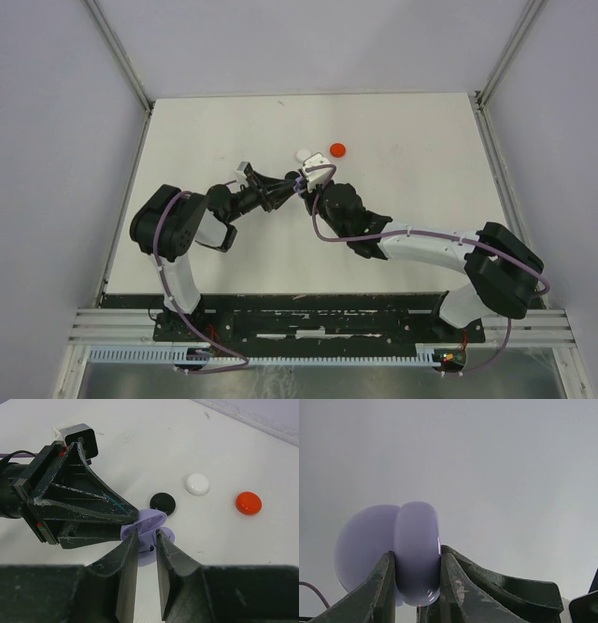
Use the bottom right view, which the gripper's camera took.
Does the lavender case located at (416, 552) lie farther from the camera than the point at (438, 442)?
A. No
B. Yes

A

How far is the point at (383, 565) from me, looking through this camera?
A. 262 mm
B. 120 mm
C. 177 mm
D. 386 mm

B

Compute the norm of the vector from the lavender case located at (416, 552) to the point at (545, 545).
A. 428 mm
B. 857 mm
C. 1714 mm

B

